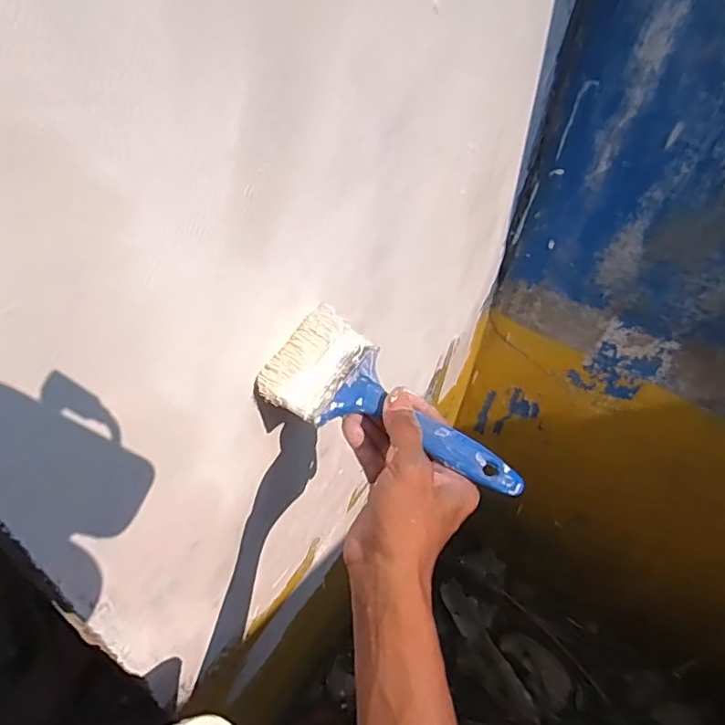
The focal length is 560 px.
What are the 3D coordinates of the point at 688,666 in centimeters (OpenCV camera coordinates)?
(74.0, 68.8, 128.1)

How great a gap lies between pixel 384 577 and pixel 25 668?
4.363 ft

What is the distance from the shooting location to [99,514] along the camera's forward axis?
319mm

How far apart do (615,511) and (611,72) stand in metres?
0.93

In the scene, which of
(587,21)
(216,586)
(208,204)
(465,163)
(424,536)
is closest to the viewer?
(208,204)

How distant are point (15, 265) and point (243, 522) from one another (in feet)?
1.15

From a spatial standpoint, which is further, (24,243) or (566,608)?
(566,608)

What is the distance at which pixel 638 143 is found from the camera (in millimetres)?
734

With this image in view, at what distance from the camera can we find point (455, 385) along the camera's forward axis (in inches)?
42.41

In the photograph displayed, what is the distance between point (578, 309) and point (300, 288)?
0.67m

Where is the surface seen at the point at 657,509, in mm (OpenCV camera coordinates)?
(621, 308, 1188)

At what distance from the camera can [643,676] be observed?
130.6cm

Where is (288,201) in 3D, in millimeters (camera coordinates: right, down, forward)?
(-44, -97, 342)

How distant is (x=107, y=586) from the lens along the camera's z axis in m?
0.36

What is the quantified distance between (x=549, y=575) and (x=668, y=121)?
3.572ft

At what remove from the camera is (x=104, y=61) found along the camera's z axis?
7.84 inches

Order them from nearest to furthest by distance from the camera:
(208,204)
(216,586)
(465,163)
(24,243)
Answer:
(24,243)
(208,204)
(216,586)
(465,163)

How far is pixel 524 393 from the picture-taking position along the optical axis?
109.7cm

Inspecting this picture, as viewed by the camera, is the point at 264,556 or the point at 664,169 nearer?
the point at 264,556

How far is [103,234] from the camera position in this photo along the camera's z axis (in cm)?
23.2

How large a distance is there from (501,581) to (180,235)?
1.48 m

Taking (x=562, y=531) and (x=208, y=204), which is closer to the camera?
(x=208, y=204)

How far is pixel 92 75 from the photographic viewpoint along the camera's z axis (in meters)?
0.20
